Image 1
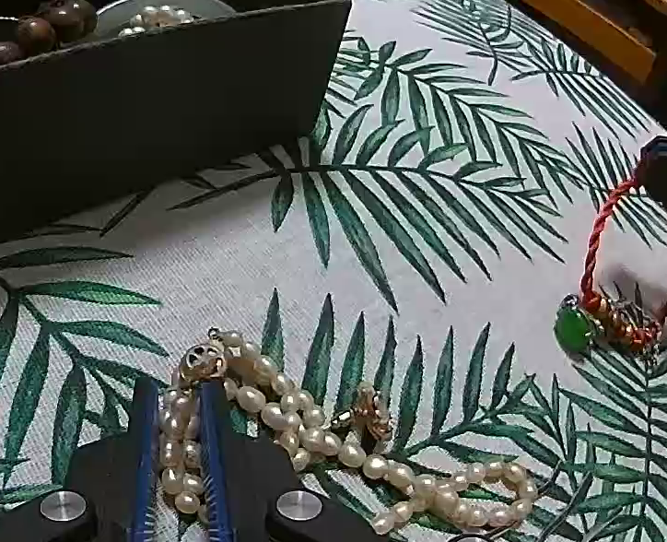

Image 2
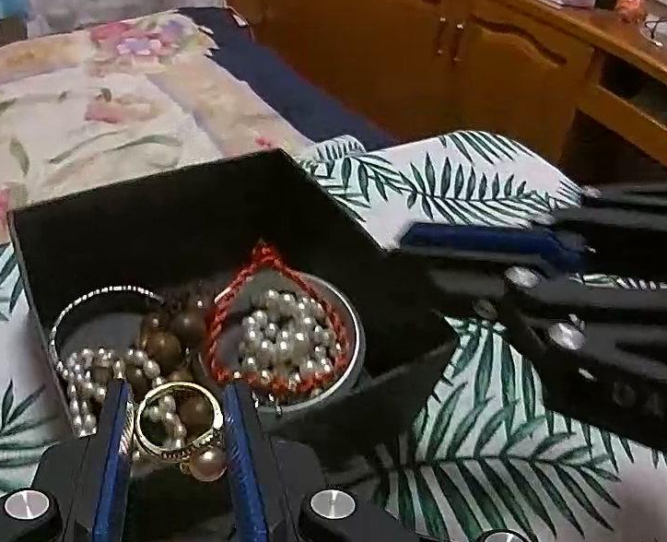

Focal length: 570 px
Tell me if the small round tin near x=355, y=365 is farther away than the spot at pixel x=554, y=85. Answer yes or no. no
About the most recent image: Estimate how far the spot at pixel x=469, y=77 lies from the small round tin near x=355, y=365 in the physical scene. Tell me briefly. roughly 130.1 centimetres
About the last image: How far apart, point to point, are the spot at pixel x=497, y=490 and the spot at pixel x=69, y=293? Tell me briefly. Looks like 20.0 centimetres.
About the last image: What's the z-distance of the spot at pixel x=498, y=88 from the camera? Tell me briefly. Around 130.7 centimetres.
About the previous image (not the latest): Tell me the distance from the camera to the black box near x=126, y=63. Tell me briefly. Looks like 12.2 centimetres.
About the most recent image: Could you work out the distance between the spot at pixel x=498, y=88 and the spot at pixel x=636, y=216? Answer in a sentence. That's roughly 126.0 centimetres.
